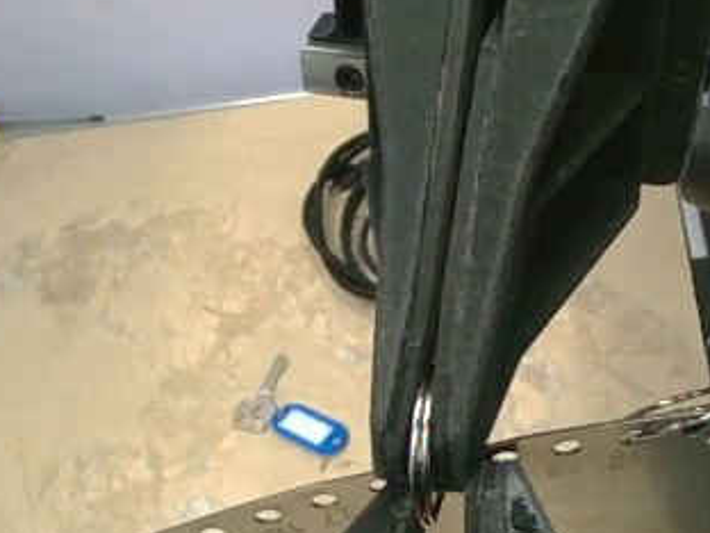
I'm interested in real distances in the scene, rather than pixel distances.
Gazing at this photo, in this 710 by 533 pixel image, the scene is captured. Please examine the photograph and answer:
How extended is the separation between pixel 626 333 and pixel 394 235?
0.435m

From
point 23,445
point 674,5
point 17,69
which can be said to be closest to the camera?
point 674,5

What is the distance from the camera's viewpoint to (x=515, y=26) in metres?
0.129

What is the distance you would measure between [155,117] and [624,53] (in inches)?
26.09

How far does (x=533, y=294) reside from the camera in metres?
0.146

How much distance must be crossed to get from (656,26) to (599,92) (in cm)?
1.5

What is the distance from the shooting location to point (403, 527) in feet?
0.398

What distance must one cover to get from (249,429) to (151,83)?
1.234 feet

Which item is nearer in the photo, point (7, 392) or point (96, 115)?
point (7, 392)

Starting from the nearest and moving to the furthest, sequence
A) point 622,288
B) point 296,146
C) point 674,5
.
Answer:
point 674,5 → point 622,288 → point 296,146

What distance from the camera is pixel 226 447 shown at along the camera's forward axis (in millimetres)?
560

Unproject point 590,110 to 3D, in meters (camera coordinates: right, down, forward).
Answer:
(0.037, -0.025, 0.153)

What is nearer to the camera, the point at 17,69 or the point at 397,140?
the point at 397,140

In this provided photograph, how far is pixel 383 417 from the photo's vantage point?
5.05 inches

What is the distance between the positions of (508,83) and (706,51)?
0.056 meters

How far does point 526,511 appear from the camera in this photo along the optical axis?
0.128 metres

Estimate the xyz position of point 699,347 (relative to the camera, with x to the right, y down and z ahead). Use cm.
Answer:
(19.0, 4.4, 51.8)

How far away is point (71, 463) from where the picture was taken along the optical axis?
58.2cm

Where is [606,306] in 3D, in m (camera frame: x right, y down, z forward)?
(0.146, 0.023, 0.554)

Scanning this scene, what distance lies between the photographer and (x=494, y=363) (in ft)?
0.426

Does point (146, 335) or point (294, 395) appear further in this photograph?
point (146, 335)

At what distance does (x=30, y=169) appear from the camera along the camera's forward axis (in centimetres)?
78.5

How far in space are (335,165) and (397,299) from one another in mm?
551
